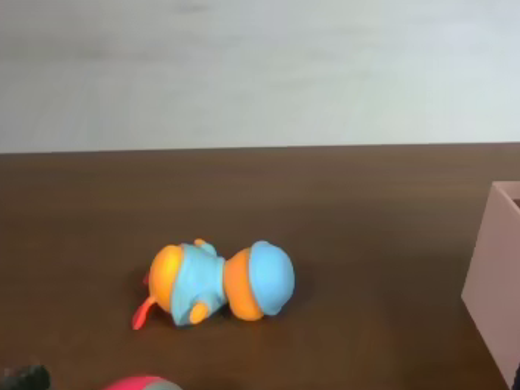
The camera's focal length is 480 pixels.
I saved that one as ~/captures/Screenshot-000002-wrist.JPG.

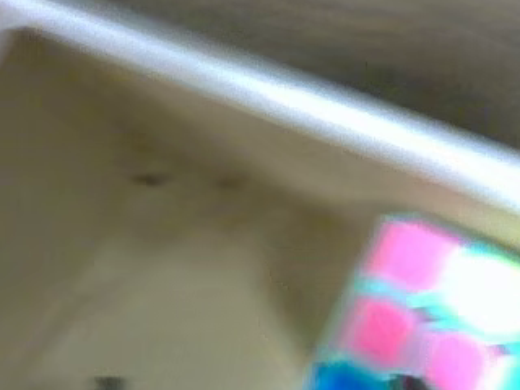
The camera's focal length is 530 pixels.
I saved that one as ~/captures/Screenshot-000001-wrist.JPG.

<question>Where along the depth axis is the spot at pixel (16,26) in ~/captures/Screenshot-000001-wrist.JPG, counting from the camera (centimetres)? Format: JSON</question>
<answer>{"estimate_cm": 11.9}</answer>
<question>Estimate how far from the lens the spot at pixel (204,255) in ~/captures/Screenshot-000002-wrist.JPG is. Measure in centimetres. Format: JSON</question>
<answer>{"estimate_cm": 35.1}</answer>
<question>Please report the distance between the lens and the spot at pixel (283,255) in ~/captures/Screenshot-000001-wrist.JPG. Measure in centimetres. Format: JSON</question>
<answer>{"estimate_cm": 18.9}</answer>
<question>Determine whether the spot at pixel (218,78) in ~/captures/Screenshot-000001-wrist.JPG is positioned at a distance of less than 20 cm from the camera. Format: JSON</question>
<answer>{"estimate": true}</answer>
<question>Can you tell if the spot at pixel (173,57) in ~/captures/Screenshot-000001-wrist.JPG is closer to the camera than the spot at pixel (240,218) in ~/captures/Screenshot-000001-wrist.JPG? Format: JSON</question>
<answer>{"estimate": true}</answer>
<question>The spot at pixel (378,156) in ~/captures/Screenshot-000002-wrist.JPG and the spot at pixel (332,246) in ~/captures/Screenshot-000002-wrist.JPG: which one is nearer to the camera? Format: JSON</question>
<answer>{"estimate": "spot at pixel (332,246) in ~/captures/Screenshot-000002-wrist.JPG"}</answer>
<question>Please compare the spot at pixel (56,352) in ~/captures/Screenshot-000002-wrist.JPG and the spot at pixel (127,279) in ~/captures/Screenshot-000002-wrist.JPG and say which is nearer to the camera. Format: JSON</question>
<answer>{"estimate": "spot at pixel (56,352) in ~/captures/Screenshot-000002-wrist.JPG"}</answer>
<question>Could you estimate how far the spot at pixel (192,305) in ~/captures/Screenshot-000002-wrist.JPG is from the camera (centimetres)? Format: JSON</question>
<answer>{"estimate_cm": 33.2}</answer>
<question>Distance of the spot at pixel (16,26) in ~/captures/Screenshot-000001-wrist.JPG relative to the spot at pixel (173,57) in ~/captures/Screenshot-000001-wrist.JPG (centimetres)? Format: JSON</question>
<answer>{"estimate_cm": 3.8}</answer>
